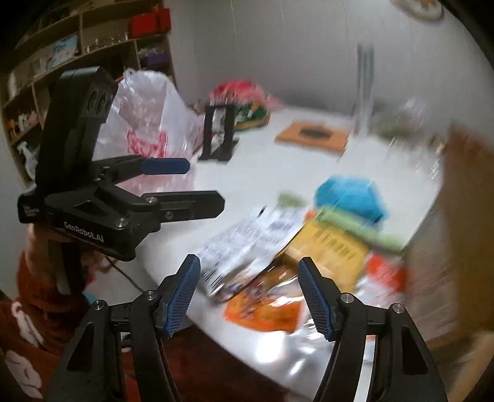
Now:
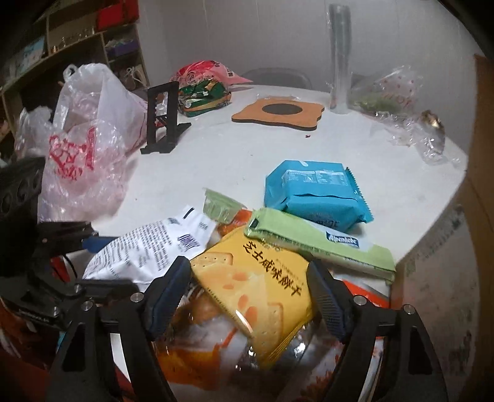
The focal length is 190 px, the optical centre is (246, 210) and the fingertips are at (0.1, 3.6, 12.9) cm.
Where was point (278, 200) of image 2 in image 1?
[330, 202]
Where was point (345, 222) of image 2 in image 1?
[373, 217]
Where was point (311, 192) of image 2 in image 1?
[352, 198]
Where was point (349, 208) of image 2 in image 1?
[376, 208]
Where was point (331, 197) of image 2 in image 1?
[365, 201]
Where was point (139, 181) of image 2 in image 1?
[204, 184]
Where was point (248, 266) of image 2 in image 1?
[323, 245]
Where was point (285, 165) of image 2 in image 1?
[333, 179]
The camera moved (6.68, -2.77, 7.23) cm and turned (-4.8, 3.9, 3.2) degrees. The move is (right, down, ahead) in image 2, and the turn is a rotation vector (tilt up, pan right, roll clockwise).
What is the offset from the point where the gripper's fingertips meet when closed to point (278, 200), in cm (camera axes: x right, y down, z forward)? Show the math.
Same point in image 1: (330, 202)
Lens distortion: too large to triangulate
Depth by eye ≈ 17.2 cm
Right of the camera = (x - centre x) × depth / focal length = (278 - 246) × 17.2 / 190 = 2.9 cm
Down from the camera = (y - centre y) × depth / focal length = (200 - 210) × 17.2 / 190 = -0.9 cm
Offset = (right, down, depth) - fingertips = (2.9, -0.9, 17.2) - (0.1, 3.6, 12.9) = (2.8, -4.5, 4.3) cm
Between the fingers? no
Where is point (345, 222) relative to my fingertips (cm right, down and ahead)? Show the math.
Same point in image 1: (373, 217)
Lens distortion: significant, but it mostly cancels in the depth
Without the rotation = (373, 217) rotated by (4.8, -3.9, -3.2) degrees = (355, 195)
Parallax in y = 195 - 222 = -27 px
Pixels from centre = 195 - 210 = -15 px
Depth = (focal length × move down - pixels from centre × move ahead) / parallax = (190 × (-2.77) - (-15) × 7.23) / (-27) = (-526.3 - (-108.45)) / (-27) = -417.85 / (-27) = 15.5 cm
Right of the camera ≈ 8.9 cm
Down from the camera ≈ 1.1 cm
Offset = (right, down, depth) - fingertips = (8.9, 1.1, 15.5) - (0.1, 3.6, 12.9) = (8.8, -2.5, 2.6) cm
Between the fingers? no
